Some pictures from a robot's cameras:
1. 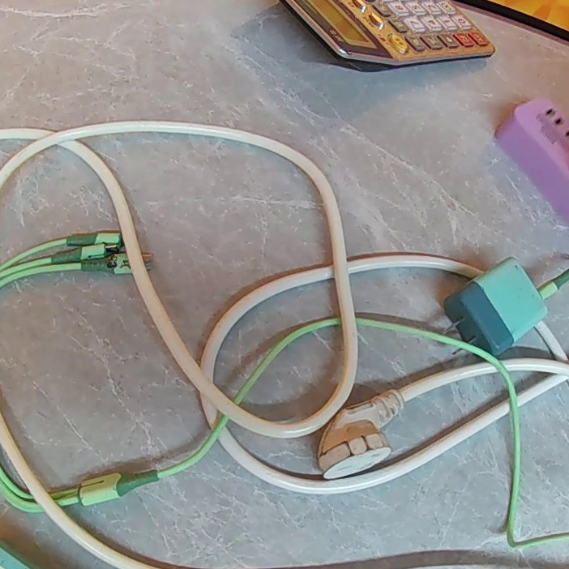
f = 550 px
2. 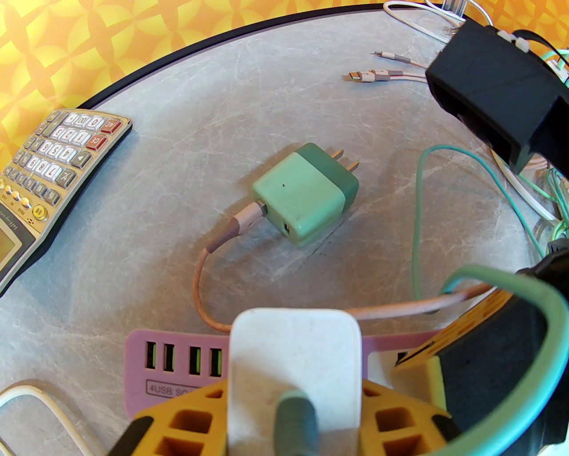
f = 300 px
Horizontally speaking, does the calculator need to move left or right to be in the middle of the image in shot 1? left
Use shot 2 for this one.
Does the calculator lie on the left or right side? left
